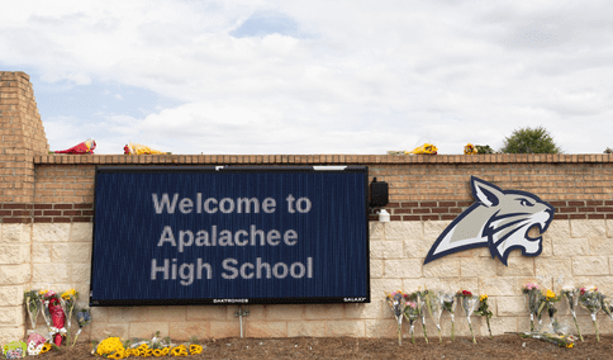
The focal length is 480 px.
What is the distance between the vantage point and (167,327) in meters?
7.73

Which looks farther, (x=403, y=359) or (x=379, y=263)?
(x=379, y=263)

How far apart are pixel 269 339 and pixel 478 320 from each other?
345 cm

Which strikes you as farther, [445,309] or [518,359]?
[445,309]

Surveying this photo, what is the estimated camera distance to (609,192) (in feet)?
25.9

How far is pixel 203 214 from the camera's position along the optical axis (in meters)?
7.63

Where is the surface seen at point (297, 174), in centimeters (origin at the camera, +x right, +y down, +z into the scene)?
(-15, -9, 775)

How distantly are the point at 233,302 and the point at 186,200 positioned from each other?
5.76ft

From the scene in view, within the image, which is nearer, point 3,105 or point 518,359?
point 518,359

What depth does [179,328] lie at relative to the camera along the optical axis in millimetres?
7721

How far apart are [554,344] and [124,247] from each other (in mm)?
6882

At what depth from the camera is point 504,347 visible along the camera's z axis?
7.06 metres

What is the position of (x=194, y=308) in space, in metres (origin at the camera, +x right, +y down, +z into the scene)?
(-1.80, 2.07, 7.74)

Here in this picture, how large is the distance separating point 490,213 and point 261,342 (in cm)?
428

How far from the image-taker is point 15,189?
7633mm

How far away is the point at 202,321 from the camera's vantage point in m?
7.73

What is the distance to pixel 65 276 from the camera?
776cm

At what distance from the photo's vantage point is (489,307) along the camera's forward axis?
25.3 ft

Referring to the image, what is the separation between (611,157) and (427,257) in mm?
3597

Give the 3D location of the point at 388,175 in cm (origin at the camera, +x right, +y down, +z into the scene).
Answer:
(136, -7, 793)

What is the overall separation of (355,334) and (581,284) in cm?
387
